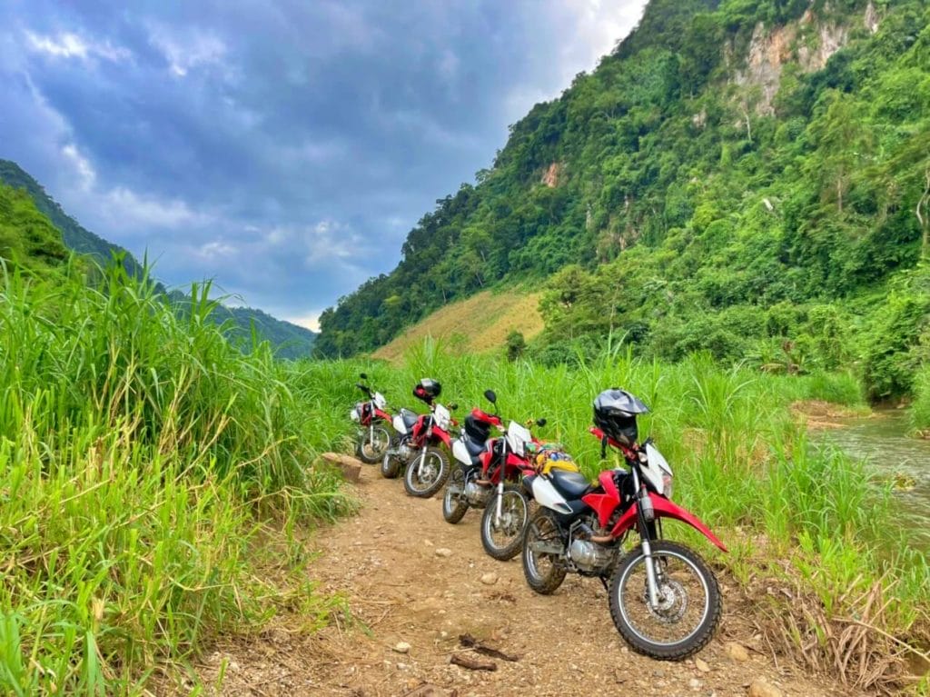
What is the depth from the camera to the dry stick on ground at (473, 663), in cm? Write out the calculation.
Opposite edges: (449, 659), (496, 669)
Real span across the line of sight ≈ 20.3 cm
Span in pixels = sqrt((496 - 449)^2 + (669 - 659)^2) = 48 px
Focal length ≈ 540 px
Distance from the camera = focal length * real span / span in pixels = 540 * 20.3 / 48 = 228.4 cm
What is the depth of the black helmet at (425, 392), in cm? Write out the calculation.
Opposite edges: (417, 383), (439, 395)
Real span across the line of sight ≈ 27.4 cm
Span in pixels = sqrt((439 - 417)^2 + (395 - 383)^2) = 25 px
Distance from the camera = focal length * real span / span in pixels = 540 * 27.4 / 25 = 591.8 cm
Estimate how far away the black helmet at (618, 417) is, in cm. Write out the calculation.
Opposite edges: (593, 403), (637, 423)
Real span across the line of sight ≈ 23.9 cm
Span in pixels = sqrt((637 - 593)^2 + (423 - 403)^2) = 48 px
Distance from the camera = focal length * real span / span in pixels = 540 * 23.9 / 48 = 268.9 cm
